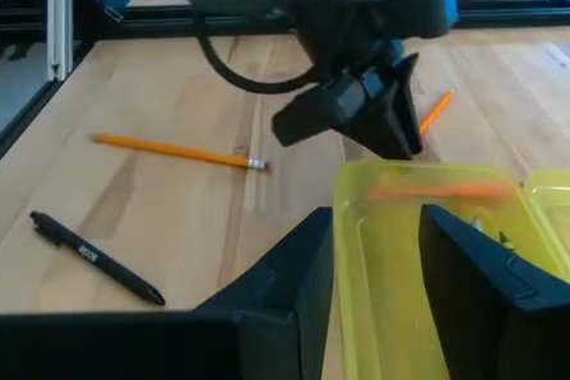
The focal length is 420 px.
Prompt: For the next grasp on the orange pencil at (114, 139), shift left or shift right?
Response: left

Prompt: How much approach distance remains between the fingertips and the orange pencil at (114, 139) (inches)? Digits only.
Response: 10.9

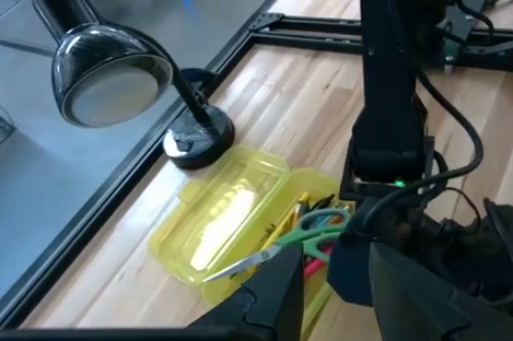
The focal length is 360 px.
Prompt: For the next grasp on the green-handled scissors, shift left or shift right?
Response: left

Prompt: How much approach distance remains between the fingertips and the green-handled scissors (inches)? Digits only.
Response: 12.2

